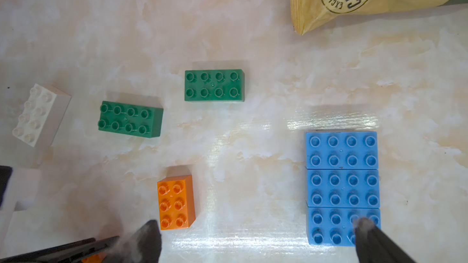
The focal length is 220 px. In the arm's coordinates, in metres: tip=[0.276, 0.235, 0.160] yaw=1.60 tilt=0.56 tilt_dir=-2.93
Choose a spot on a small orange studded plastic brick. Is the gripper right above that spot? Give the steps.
Small orange studded plastic brick: pixel (175, 192)
Spot straight below the gripper: (269, 171)
Error right in the picture ≈ -0.100 m
Error up in the picture ≈ -0.019 m
Picture right, in the arm's axes = (cos(yaw), sin(yaw)) = (cos(1.60), sin(1.60)) = (-0.029, 1.000)
Picture up, in the arm's axes = (-sin(yaw), cos(yaw)) = (-1.000, -0.029)
Move = error right × picture right + error up × picture up = -0.100 × (-0.029, 1.000) + (-0.019) × (-1.000, -0.029) = (0.022, -0.099) m
Target = tip + move = (0.276, 0.235) + (0.022, -0.099) = (0.298, 0.136) m
Distance to move = √(0.022² + (-0.099)²) = 0.101 m
Lined up (within 0.02 m)? 0.101 ≥ 0.02, so no
